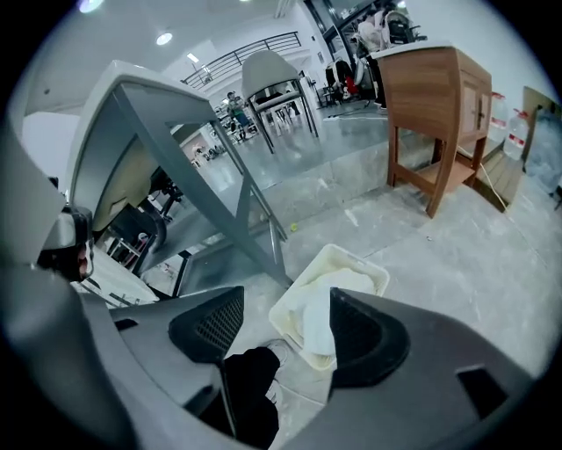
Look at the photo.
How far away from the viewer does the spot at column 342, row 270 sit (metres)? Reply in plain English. The range from the camera to the spot at column 342, row 270 is 0.456 m.
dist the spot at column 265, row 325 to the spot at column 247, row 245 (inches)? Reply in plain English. Measured point to point, the spot at column 265, row 325 and the spot at column 247, row 245 are 17.9 in apart.
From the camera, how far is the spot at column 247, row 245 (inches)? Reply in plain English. The spot at column 247, row 245 has a depth from the camera of 11.6 in.
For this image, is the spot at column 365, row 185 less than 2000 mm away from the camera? yes
